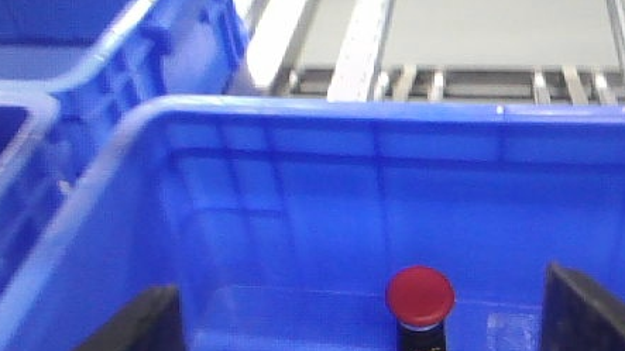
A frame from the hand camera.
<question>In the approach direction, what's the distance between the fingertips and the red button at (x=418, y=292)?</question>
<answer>23.0 cm</answer>
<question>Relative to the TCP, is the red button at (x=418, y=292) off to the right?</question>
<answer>yes</answer>
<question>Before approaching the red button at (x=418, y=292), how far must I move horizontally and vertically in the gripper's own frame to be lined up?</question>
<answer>right 3.7 cm / down 14.3 cm</answer>
